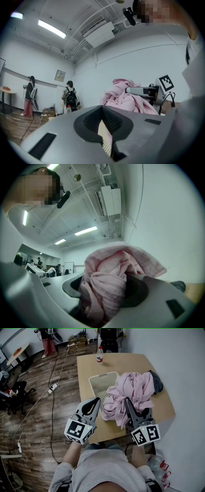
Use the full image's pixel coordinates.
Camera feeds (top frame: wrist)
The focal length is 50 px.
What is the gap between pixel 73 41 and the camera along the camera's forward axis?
1507 millimetres

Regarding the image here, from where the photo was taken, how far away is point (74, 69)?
8.884ft

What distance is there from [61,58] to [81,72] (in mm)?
1551

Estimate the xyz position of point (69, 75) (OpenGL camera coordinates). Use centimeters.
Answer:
(-187.7, 35.6, -243.9)

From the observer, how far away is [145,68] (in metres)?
0.779

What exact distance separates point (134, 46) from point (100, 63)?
3.695 ft

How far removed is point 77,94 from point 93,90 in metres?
0.953

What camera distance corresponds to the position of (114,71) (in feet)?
3.861

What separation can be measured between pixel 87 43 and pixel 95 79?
1.635 m

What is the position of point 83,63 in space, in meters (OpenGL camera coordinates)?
(-0.968, 0.946, -2.260)

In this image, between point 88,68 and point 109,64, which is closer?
point 109,64

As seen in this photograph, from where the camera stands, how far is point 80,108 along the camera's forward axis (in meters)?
1.604

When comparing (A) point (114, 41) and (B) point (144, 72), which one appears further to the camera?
(A) point (114, 41)

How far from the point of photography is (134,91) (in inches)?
5.42

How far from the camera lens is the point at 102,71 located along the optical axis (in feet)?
4.603

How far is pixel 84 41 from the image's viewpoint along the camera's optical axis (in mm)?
1569

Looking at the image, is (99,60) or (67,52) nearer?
(99,60)

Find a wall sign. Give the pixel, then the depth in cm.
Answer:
(59, 75), 200.2 cm
